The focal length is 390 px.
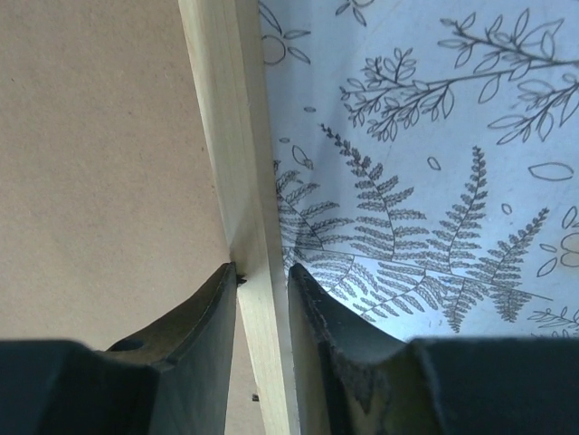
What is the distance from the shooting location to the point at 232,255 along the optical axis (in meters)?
0.144

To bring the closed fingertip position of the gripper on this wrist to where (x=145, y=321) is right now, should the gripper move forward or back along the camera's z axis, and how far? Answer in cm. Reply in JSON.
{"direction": "forward", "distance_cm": 5.3}

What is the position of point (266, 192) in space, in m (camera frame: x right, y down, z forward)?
(-0.008, -0.008, 0.130)

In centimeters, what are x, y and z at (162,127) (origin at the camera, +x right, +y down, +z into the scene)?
(-4.3, -3.0, 12.8)

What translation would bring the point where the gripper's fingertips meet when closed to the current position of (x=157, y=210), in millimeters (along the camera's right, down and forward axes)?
(-41, -23, 2)

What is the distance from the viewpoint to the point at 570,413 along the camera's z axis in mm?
31

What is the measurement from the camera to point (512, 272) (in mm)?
132

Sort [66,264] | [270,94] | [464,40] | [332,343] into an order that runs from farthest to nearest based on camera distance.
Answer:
[66,264]
[270,94]
[464,40]
[332,343]

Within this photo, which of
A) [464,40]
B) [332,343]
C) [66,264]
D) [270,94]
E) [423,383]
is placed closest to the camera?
[423,383]

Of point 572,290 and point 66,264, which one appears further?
point 66,264

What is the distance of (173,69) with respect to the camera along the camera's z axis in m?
0.116

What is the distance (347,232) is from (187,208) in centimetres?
6.0

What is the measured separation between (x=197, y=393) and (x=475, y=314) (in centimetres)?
11.7

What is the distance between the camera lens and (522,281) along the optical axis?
0.133 meters

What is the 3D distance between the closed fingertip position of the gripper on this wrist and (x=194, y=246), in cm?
3.1

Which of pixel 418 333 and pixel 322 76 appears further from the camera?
pixel 418 333

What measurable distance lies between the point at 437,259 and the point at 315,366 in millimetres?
81

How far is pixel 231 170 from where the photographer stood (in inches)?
4.87

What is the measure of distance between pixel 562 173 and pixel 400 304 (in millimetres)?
71

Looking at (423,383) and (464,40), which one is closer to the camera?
(423,383)

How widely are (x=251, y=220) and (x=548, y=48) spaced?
0.300 feet

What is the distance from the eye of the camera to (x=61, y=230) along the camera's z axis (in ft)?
0.575

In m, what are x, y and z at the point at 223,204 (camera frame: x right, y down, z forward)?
(-0.022, -0.004, 0.131)

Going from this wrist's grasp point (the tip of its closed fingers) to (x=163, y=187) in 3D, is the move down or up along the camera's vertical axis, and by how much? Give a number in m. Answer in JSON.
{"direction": "up", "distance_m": 0.031}

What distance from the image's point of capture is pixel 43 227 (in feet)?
0.581

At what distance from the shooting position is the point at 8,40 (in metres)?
0.122

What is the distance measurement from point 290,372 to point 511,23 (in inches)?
6.17
